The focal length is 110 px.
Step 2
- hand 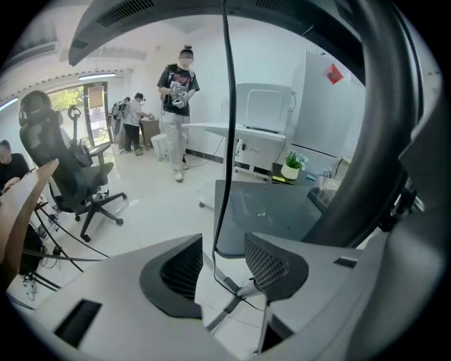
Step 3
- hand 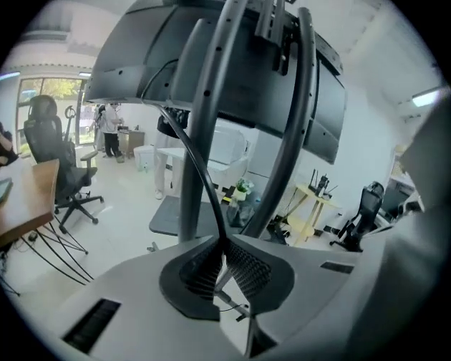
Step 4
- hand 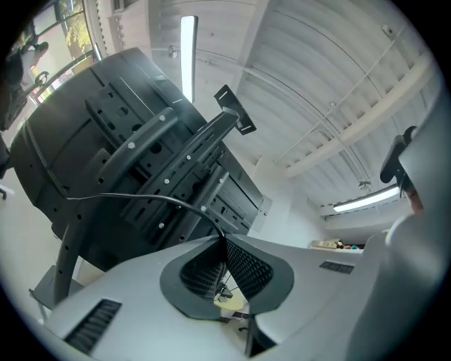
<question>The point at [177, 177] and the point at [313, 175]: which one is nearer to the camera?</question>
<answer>In this photo, of the point at [177, 177] and the point at [313, 175], the one closer to the camera is the point at [177, 177].</answer>
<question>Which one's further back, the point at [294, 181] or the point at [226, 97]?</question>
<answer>Of the point at [294, 181] and the point at [226, 97], the one farther from the camera is the point at [294, 181].</answer>
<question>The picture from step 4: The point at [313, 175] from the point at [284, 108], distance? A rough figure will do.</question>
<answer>Measured point to point, the point at [313, 175] and the point at [284, 108] are 55 inches apart.</answer>
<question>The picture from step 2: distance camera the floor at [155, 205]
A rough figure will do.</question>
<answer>The distance from the camera to the floor at [155, 205] is 39 inches.</answer>
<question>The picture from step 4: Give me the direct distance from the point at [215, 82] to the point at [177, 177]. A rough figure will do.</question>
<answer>The direct distance between the point at [215, 82] and the point at [177, 177] works out to 71 inches.</answer>
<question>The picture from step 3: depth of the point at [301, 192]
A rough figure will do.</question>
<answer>The camera is separated from the point at [301, 192] by 51 inches.</answer>
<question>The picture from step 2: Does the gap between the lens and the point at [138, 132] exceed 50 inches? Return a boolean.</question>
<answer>true</answer>
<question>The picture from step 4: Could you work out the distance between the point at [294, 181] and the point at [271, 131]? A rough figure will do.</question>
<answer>From the point at [294, 181] to the point at [271, 131] it is 48 inches.</answer>
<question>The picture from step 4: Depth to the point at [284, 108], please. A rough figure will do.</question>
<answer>The camera is separated from the point at [284, 108] by 47 inches.</answer>
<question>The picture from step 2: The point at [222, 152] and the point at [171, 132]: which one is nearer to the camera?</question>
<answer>Of the point at [222, 152] and the point at [171, 132], the camera is closer to the point at [171, 132].</answer>
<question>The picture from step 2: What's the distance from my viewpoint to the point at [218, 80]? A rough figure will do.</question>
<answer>The z-distance from the camera to the point at [218, 80] is 57 inches.</answer>
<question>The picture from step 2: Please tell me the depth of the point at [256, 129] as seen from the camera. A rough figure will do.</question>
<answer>From the lens, the point at [256, 129] is about 22 inches away.</answer>
